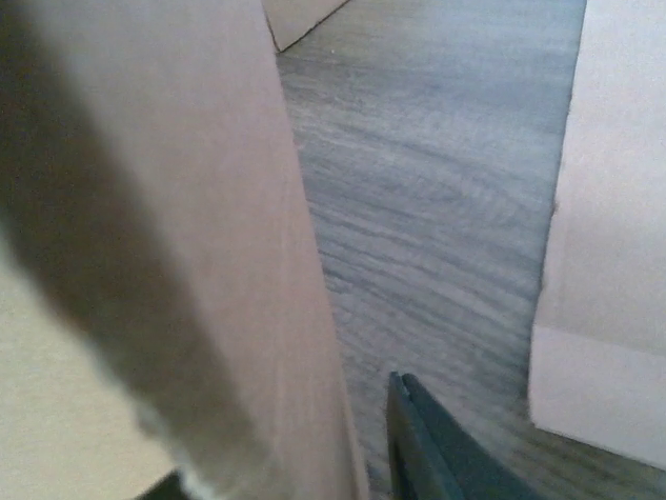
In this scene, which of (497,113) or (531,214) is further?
(497,113)

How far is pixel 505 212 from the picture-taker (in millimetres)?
206

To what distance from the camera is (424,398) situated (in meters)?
0.077

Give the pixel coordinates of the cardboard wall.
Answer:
(208, 207)

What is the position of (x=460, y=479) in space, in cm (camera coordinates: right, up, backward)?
(1.6, -2.9, -5.2)

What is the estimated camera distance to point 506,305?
0.576 ft

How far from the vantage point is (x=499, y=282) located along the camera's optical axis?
183 mm

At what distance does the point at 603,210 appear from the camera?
0.191m

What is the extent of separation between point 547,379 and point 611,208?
92mm

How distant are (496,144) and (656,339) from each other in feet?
0.425

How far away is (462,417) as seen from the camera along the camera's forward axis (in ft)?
0.492

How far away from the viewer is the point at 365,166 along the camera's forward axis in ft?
0.823

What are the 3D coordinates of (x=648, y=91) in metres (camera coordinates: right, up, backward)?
(0.179, 0.090, -0.231)

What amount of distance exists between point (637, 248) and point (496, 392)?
0.295ft

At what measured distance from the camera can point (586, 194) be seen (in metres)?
0.198

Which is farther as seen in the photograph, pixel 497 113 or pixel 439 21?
pixel 439 21

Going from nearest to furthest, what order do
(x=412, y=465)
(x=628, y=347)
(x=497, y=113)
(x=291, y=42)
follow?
1. (x=412, y=465)
2. (x=628, y=347)
3. (x=497, y=113)
4. (x=291, y=42)

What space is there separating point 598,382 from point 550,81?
0.197m
